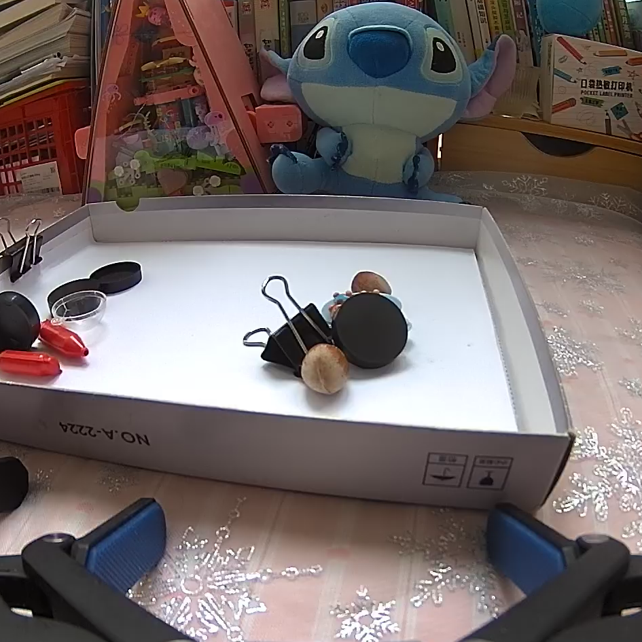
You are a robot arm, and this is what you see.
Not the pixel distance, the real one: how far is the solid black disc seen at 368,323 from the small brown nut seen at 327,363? approximately 31 mm
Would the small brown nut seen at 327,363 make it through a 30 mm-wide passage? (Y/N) Y
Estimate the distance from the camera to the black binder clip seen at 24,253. approximately 280 mm
